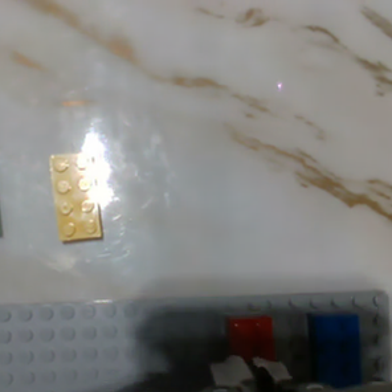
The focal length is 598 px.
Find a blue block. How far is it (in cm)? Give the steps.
Location: (334, 349)
Edges: (311, 351), (360, 349)
Size in the image = sqrt((360 - 311)^2 + (351 - 349)^2) = 49 px
Real size ≈ 1.7 cm
Distance = focal length * real size / size in the image = 598 * 1.7 / 49 = 20.7 cm
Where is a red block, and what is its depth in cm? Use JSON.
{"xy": [251, 336], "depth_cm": 22.2}
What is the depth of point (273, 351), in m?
0.21
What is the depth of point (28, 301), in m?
0.23
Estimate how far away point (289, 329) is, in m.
0.23
